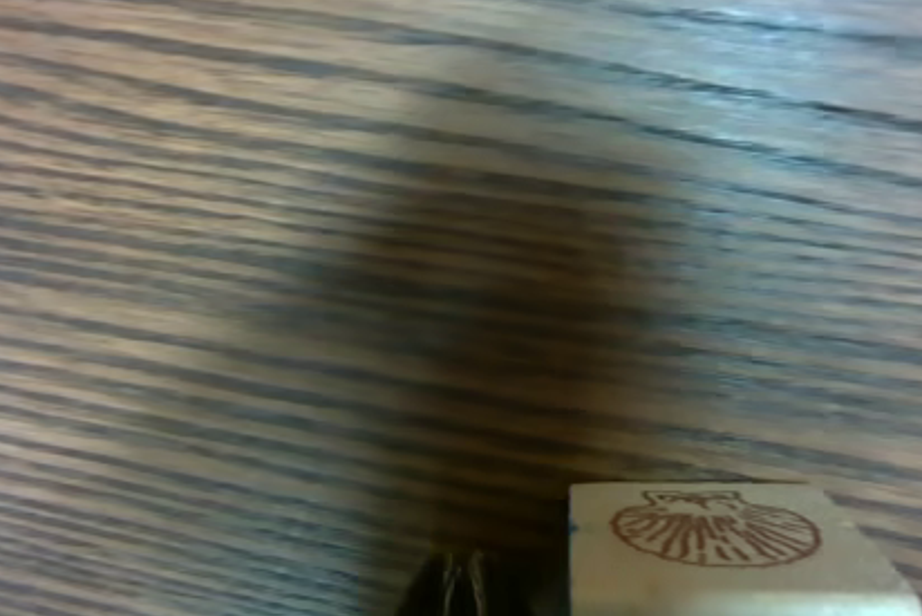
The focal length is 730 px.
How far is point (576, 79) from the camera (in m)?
0.088
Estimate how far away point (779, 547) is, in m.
0.077
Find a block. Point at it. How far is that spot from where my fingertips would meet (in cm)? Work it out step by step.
Where the fingertips would meet: pixel (457, 593), depth ≈ 9.5 cm
Block: pixel (746, 612), depth ≈ 6.8 cm
Ahead = object depth - fingertip depth = 6.8 - 9.5 = -2.7 cm
Right of the fingertips ≈ 2.7 cm
Down from the fingertips ≈ -0.8 cm
Straight-line distance = √(ahead² + right² + down²) = √((-2.7)² + 2.7² + (-0.8)²) = 3.9 cm
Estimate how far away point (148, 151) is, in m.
0.097
